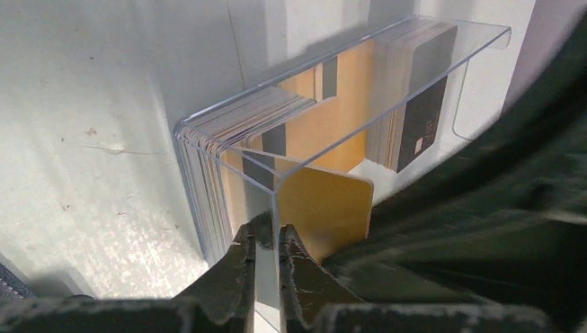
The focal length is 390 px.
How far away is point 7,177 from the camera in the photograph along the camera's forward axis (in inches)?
4.65

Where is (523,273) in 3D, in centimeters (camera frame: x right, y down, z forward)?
(6.9, 3.2, 11.7)

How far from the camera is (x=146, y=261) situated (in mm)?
174

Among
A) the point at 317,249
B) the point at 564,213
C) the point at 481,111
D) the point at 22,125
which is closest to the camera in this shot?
the point at 564,213

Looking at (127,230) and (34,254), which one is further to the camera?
(127,230)

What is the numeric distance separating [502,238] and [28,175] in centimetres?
14.9

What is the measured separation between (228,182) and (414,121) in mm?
155

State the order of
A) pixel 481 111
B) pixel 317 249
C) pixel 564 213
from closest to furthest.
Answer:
1. pixel 564 213
2. pixel 317 249
3. pixel 481 111

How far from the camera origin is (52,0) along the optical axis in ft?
0.364

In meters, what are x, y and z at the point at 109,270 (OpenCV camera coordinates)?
(-0.080, 0.045, 0.160)

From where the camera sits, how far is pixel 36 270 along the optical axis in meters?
0.136

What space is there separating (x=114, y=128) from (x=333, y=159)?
0.476 ft

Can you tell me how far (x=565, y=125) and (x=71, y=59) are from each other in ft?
0.482

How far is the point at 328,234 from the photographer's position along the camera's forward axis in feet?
0.455

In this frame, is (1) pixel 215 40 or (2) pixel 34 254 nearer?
(2) pixel 34 254

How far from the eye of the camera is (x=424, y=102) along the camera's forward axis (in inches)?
10.01

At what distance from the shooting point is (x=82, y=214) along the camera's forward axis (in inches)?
5.60

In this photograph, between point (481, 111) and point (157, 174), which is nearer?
point (157, 174)

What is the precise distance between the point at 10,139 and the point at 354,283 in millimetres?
122

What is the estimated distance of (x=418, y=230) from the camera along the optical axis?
12.1cm

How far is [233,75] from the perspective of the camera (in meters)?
0.173

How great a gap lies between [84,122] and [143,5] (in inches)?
1.77

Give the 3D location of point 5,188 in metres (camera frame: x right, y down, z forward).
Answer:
(-0.093, 0.007, 0.119)
